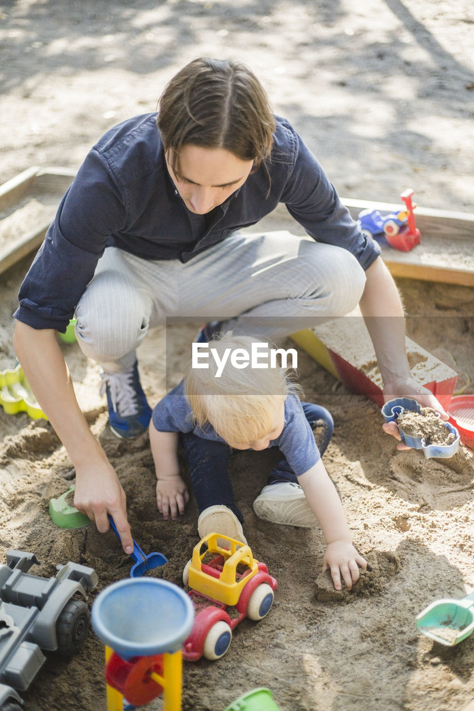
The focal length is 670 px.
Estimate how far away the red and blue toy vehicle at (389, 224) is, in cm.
249.8
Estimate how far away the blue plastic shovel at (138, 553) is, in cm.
165.4
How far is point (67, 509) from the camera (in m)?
1.752
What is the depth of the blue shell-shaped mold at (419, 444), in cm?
176.4
